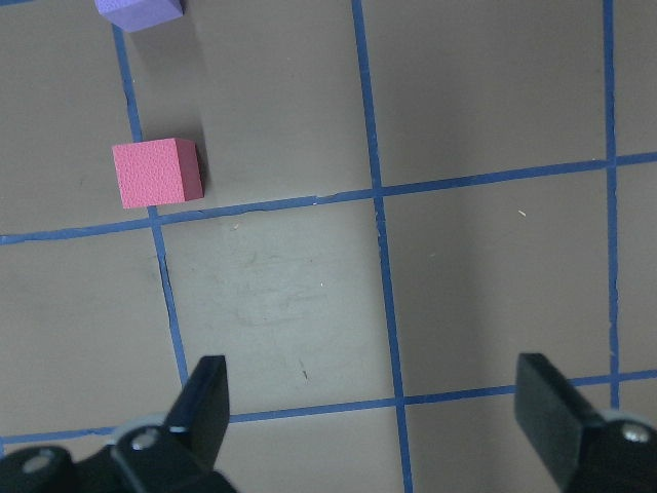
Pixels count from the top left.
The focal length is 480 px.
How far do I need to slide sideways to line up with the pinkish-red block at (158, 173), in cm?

left: 18.3 centimeters

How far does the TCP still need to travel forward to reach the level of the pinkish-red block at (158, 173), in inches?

11.6 inches

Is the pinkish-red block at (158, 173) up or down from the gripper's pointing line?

up

